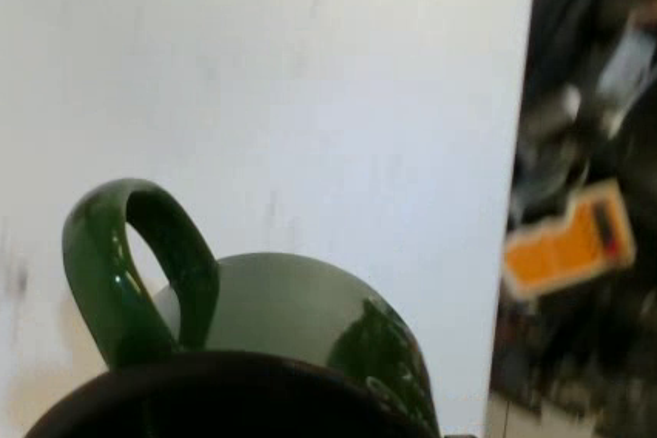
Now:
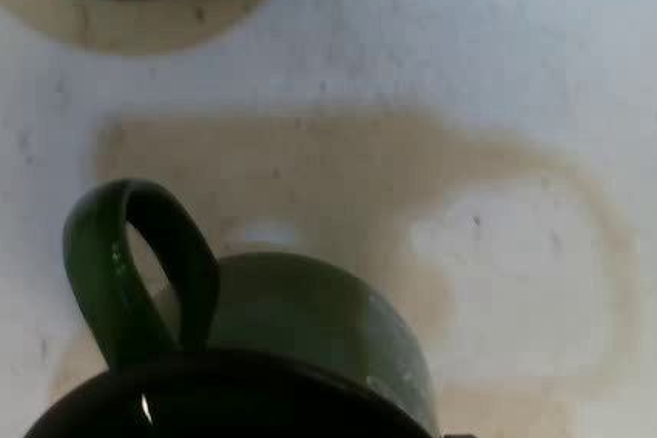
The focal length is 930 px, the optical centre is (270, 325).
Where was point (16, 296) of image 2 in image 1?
out of view
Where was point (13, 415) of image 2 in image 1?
out of view
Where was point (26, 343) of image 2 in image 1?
out of view
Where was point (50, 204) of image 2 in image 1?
out of view
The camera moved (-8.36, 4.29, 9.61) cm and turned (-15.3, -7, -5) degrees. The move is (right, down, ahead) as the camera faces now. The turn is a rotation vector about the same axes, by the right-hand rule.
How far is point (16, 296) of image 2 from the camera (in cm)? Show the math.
In image 1: out of view, so can't triangulate
Depth ≈ 26.7 cm
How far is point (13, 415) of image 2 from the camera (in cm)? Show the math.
In image 1: out of view, so can't triangulate
Depth ≈ 27.8 cm
